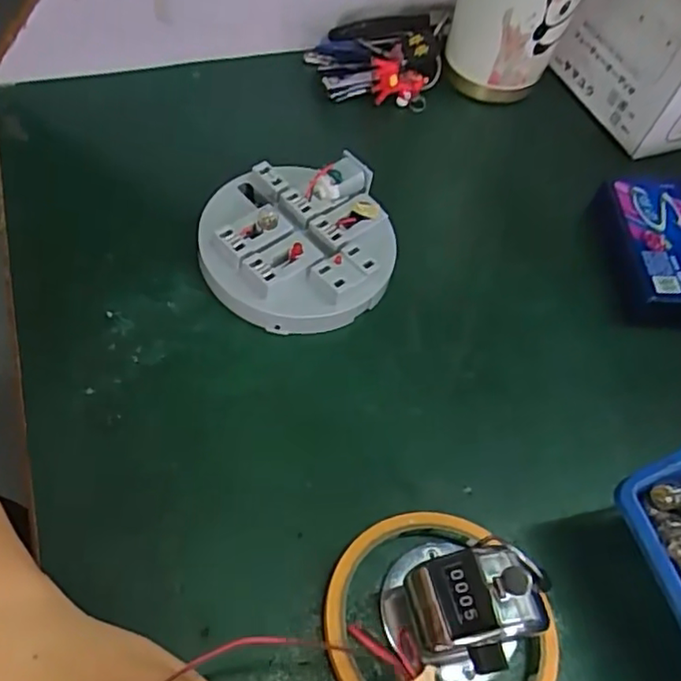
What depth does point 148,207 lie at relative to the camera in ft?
1.484

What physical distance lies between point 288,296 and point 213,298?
4.1 centimetres

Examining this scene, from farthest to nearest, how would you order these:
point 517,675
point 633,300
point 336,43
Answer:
point 336,43 > point 633,300 > point 517,675

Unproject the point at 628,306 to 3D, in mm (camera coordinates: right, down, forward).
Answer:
(148, -16, 347)

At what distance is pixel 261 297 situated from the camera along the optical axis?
1.006ft

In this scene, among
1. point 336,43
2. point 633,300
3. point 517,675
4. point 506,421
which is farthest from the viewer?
point 336,43

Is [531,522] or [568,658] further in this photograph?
[531,522]

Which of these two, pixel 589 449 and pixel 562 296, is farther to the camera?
pixel 562 296

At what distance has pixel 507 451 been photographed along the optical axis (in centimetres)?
29.6

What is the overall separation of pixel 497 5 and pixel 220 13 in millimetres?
310

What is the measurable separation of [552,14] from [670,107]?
0.090 m

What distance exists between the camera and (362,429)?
0.287 m

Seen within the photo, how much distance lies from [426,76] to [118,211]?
9.06 inches

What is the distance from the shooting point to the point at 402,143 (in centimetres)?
44.7

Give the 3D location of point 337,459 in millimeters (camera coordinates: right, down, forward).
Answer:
(-2, 54, 278)

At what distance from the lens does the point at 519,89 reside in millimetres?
445

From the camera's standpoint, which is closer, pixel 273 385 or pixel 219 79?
pixel 273 385

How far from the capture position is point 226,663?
0.745 feet

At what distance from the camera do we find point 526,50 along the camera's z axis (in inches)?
16.37

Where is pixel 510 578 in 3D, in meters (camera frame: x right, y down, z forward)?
(0.053, 0.077, 0.201)

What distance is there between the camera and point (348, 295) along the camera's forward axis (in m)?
0.311

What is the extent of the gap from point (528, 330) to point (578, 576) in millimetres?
127

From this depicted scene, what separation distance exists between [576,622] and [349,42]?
366 millimetres
